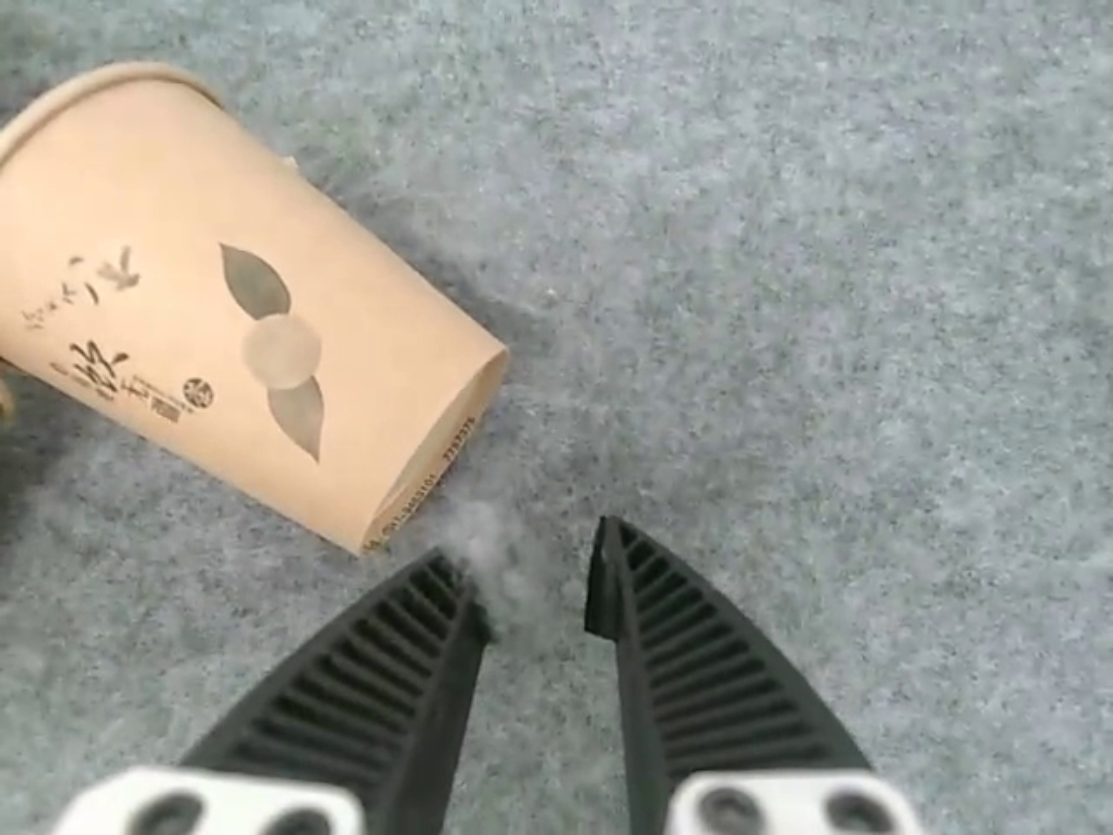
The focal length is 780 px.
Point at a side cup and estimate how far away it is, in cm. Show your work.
Pixel: (228, 348)
Edges: (119, 424), (317, 190)
Size in pixels = √((317 − 119)² + (424 − 190)²) = 307 px
Real size ≈ 5.9 cm
Distance = focal length × real size / size in pixels = 780 × 5.9 / 307 = 15.0 cm
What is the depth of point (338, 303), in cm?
14.1
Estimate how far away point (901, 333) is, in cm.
22.1
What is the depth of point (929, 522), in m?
0.20
